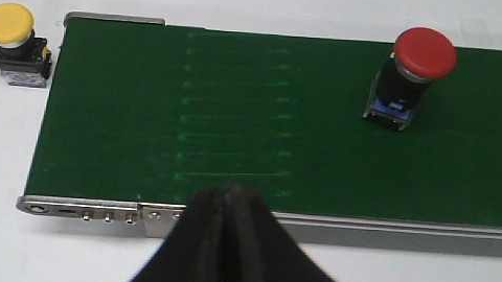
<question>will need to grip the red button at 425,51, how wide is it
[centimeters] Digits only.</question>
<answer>3.9</answer>
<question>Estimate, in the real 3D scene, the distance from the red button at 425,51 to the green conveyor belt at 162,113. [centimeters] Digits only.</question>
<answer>18.6</answer>
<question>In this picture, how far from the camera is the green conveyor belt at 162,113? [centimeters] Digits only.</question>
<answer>37.8</answer>
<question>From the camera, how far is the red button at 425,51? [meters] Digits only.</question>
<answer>0.336</answer>
